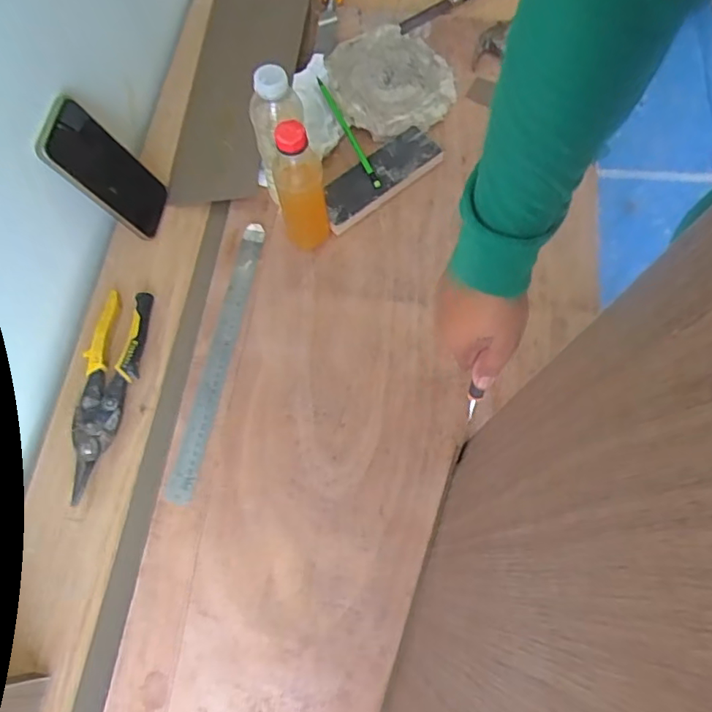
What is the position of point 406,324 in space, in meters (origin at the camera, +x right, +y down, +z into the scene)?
(0.059, -0.037, 0.666)

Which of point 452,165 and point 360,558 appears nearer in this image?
point 360,558

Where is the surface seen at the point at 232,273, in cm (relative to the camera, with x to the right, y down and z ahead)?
(-15.1, -10.2, 69.7)

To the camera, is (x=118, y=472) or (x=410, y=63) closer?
(x=118, y=472)

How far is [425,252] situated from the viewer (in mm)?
697

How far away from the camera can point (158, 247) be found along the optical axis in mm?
720

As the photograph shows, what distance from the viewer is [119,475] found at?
62.2 cm

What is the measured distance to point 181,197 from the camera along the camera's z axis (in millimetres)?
797

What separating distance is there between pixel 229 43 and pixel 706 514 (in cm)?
100.8

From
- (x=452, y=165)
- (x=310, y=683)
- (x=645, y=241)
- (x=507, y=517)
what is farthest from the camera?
(x=645, y=241)

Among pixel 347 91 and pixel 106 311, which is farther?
pixel 347 91

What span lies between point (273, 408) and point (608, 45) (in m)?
0.450

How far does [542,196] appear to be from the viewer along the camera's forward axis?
0.407 m

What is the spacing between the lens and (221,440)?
24.27 inches

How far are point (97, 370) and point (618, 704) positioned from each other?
2.006 feet

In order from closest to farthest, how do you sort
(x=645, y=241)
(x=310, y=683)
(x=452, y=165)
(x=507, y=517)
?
(x=507, y=517) < (x=310, y=683) < (x=452, y=165) < (x=645, y=241)

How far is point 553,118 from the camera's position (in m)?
0.369

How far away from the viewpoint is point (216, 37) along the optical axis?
36.50 inches

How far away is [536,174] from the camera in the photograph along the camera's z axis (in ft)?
1.302

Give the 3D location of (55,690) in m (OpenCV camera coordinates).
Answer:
(-0.286, 0.318, 0.539)

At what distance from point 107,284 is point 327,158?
12.70 inches

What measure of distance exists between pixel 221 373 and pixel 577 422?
0.464 metres

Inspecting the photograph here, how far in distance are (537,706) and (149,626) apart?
0.463m
